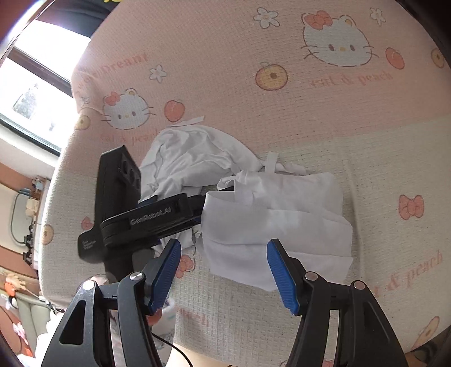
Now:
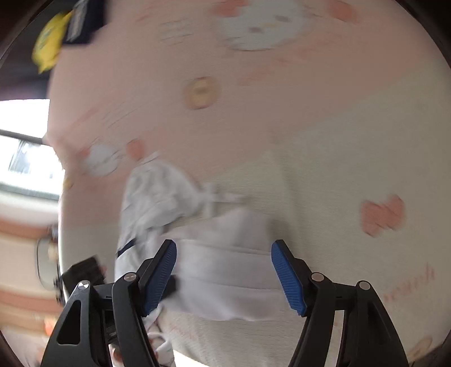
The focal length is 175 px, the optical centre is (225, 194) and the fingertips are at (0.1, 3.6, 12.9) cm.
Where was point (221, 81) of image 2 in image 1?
[293, 75]
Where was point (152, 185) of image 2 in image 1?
[194, 145]
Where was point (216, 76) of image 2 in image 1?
[289, 69]
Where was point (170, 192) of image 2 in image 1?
[220, 154]
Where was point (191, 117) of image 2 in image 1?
[256, 95]
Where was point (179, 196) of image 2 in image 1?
[233, 159]
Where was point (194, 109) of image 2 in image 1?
[262, 88]
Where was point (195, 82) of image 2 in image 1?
[270, 67]
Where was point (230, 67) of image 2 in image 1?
[304, 67]
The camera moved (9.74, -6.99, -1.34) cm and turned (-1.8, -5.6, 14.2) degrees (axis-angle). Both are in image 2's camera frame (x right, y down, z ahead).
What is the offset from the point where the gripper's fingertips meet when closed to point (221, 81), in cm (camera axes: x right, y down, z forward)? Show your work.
In image 1: (293, 75)
Lens distortion: too large to triangulate
Estimated depth ≈ 24.4 cm
Right of the camera ≈ -0.6 cm
Down from the camera ≈ -18.6 cm
From the fingertips = (right, down, depth) - fingertips = (-0.6, -18.6, 24.4) - (0.1, 3.6, 12.9) = (-0.7, -22.2, 11.5) cm
Between the fingers? no
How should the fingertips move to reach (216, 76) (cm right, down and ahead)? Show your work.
In image 1: (289, 69)
Lens distortion: too large to triangulate
Estimated depth ≈ 24.3 cm
Right of the camera ≈ -1.6 cm
Down from the camera ≈ -19.6 cm
From the fingertips = (right, down, depth) - fingertips = (-1.6, -19.6, 24.3) - (0.1, 3.6, 12.9) = (-1.7, -23.2, 11.4) cm
Between the fingers? no
